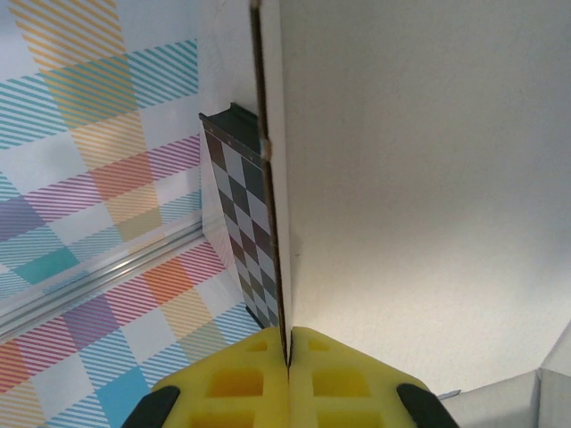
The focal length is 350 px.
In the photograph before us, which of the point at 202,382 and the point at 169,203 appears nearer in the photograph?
the point at 202,382

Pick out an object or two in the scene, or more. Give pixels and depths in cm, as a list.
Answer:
- plaid wall (98, 134): 45.7 cm

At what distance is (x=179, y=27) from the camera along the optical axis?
39.6cm

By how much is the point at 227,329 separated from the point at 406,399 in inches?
30.40

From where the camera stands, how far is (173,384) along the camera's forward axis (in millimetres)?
64

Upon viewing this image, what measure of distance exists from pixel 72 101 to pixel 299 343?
1.414ft

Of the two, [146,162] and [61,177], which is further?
[146,162]

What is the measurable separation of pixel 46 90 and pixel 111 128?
0.097 metres

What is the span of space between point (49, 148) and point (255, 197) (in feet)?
0.925

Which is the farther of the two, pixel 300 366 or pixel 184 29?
pixel 184 29

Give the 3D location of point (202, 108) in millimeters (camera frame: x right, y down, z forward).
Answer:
(-108, -148, 483)

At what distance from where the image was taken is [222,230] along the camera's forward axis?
2.224 ft

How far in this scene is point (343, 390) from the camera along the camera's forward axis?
0.236ft

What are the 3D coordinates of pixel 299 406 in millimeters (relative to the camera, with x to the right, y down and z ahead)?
(3, 32, 58)

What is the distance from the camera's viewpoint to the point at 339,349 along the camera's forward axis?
0.077 metres

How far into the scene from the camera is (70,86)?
382 mm

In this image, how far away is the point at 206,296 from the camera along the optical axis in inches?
31.83

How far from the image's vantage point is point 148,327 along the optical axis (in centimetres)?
75.3
